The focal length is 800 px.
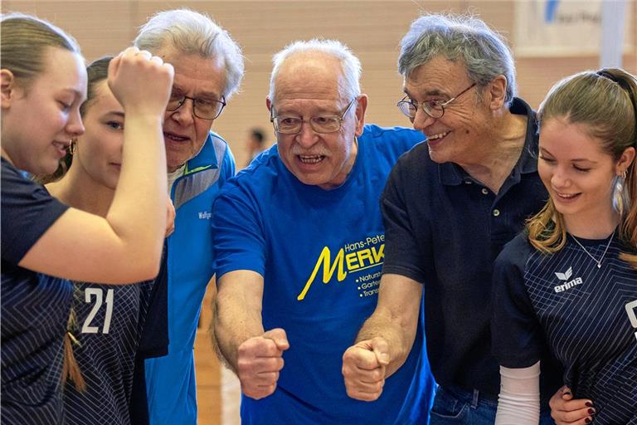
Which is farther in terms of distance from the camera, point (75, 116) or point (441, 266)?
point (441, 266)

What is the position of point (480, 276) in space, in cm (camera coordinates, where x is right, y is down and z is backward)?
(47, 19, -231)

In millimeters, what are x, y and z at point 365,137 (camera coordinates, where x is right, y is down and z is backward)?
(162, -259, -2762)

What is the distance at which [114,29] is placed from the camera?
10.3m

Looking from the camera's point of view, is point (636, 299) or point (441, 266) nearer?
point (636, 299)

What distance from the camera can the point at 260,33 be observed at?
1016 cm

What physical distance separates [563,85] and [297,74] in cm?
83

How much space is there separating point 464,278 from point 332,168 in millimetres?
553

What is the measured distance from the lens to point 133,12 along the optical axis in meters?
10.2

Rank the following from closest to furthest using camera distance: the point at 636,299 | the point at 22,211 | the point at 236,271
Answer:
the point at 22,211 → the point at 636,299 → the point at 236,271

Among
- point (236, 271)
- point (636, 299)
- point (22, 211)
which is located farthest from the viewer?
point (236, 271)

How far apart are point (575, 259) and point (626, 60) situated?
8.39 metres

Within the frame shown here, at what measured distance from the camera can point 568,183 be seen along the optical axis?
6.47 ft

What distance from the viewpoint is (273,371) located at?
6.44 ft

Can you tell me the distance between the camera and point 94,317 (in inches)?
73.3

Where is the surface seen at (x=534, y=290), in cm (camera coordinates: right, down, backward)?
(55, 20, -203)

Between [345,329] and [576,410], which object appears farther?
[345,329]

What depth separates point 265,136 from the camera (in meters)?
10.4

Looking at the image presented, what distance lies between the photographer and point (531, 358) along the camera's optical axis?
6.71 feet

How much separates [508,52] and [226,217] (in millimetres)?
1017

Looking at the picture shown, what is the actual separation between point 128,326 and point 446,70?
1.17 meters

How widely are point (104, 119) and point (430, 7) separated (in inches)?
304

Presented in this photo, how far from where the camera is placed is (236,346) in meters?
2.15
